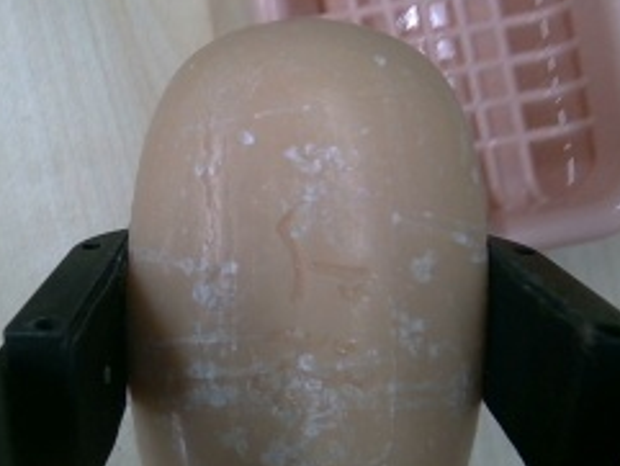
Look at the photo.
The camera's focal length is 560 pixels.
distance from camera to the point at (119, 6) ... 0.153 m
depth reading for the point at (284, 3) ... 0.122 m
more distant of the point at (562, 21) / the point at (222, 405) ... The point at (562, 21)
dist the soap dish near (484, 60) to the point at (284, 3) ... 0.052 m
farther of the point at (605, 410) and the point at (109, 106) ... The point at (109, 106)
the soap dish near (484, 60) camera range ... 0.141 m
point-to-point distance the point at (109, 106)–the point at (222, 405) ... 0.109 m
